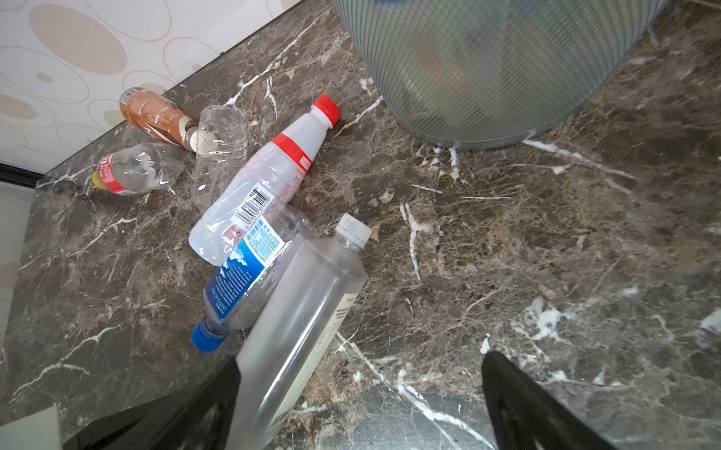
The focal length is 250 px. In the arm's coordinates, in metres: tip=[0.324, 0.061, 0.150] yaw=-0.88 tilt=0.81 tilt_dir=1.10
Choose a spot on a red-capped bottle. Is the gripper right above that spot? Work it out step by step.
Red-capped bottle: pixel (273, 171)
Going straight down, the gripper lands at: (419, 326)
Gap right in the image ≈ -0.129 m
Gap up in the image ≈ 0.139 m
Image right, in the arm's axes = (cos(yaw), sin(yaw)) = (cos(-0.88), sin(-0.88)) = (0.637, -0.771)
Image up, in the arm's axes = (-sin(yaw), cos(yaw)) = (0.771, 0.637)
Move = gap right * image right + gap up * image up = -0.129 * (0.637, -0.771) + 0.139 * (0.771, 0.637) = (0.025, 0.188) m
Target = tip + move = (0.324, 0.061) + (0.025, 0.188) = (0.349, 0.249) m
Distance to move = sqrt(0.025^2 + 0.188^2) = 0.190 m
Lined up (within 0.02 m)? 0.190 >= 0.02, so no
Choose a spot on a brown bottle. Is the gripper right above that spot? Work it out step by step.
Brown bottle: pixel (152, 113)
Going straight down, the gripper lands at: (419, 326)
Gap right in the image ≈ -0.340 m
Gap up in the image ≈ 0.257 m
Image right, in the arm's axes = (cos(yaw), sin(yaw)) = (cos(-0.88), sin(-0.88)) = (0.637, -0.771)
Image up, in the arm's axes = (-sin(yaw), cos(yaw)) = (0.771, 0.637)
Move = gap right * image right + gap up * image up = -0.340 * (0.637, -0.771) + 0.257 * (0.771, 0.637) = (-0.018, 0.426) m
Target = tip + move = (0.324, 0.061) + (-0.018, 0.426) = (0.306, 0.487) m
Distance to move = sqrt((-0.018)^2 + 0.426^2) = 0.426 m
Lined up (within 0.02 m)? 0.426 >= 0.02, so no
